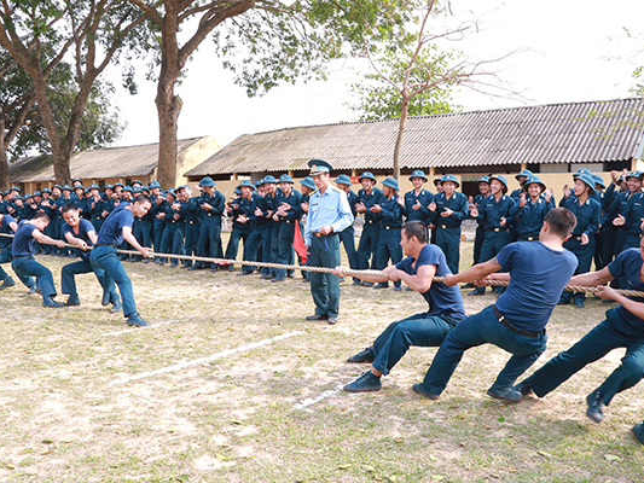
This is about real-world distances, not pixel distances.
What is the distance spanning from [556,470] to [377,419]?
4.13 ft

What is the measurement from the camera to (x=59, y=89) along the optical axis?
3029 centimetres

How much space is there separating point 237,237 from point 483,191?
519 cm

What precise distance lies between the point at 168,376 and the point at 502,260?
3151mm

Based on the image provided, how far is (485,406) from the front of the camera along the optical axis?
425 centimetres

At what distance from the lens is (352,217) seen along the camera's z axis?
23.8 feet

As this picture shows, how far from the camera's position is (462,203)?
932cm

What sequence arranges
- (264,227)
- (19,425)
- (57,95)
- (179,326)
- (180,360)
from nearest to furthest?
1. (19,425)
2. (180,360)
3. (179,326)
4. (264,227)
5. (57,95)

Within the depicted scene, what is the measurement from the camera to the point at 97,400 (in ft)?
14.6

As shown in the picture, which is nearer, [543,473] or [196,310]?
[543,473]

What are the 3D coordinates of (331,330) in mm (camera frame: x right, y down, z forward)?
(119, 1093, 6653)

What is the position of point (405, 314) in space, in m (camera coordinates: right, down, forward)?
(1.16, 1.01, 7.50)

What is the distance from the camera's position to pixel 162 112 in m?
17.5

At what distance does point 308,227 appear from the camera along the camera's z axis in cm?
727

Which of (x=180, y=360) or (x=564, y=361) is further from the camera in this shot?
(x=180, y=360)

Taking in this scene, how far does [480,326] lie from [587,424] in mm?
1016

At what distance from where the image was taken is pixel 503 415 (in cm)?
408

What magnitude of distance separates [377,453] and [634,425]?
186 centimetres

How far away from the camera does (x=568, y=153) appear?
20412 millimetres

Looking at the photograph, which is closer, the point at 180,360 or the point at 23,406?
the point at 23,406

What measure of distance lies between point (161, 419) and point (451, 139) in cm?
2264

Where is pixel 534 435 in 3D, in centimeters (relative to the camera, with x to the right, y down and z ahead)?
(147, 134, 375)

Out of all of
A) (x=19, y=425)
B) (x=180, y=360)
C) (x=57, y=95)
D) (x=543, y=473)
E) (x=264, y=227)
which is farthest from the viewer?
(x=57, y=95)
